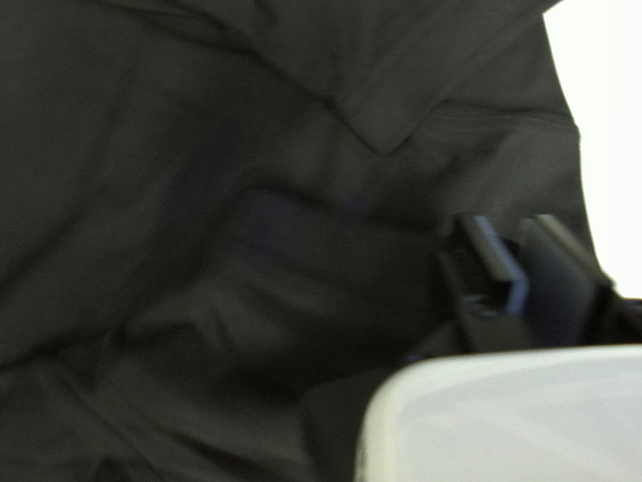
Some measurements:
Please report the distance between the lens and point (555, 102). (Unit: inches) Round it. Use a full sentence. From the lens, point (555, 102) is about 10 in away.
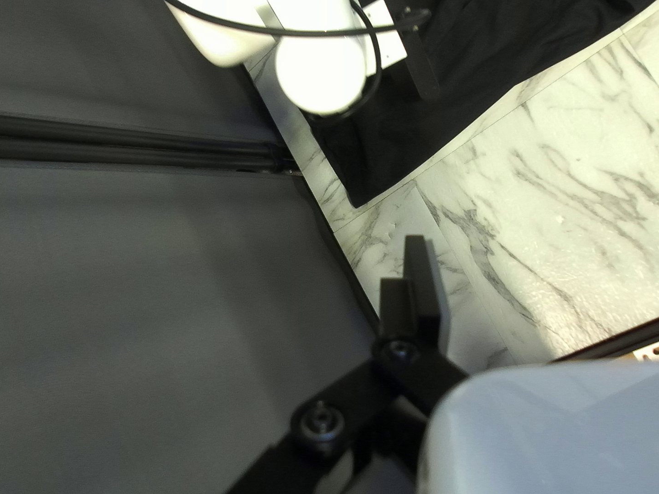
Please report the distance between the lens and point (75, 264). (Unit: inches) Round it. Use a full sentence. From the lens, point (75, 264) is about 19 in away.
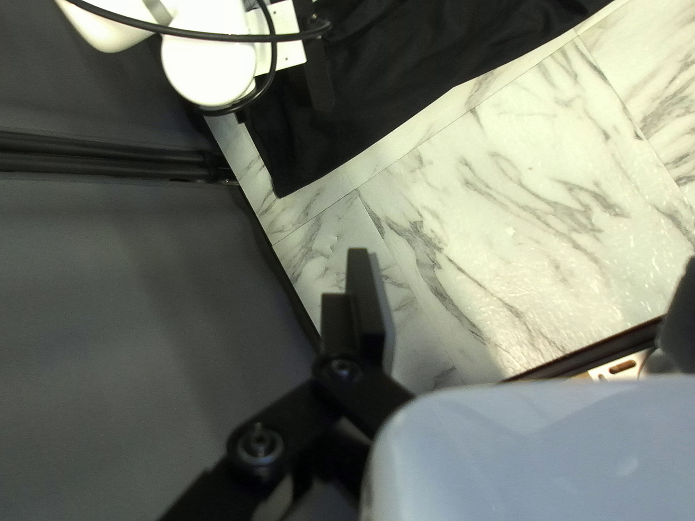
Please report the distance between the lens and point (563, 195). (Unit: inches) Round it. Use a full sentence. From the lens, point (563, 195) is about 24 in away.
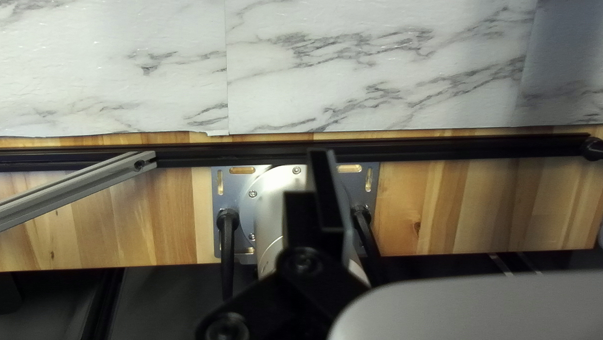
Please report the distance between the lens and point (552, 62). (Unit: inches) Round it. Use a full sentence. From the lens, point (552, 62) is about 22 in away.
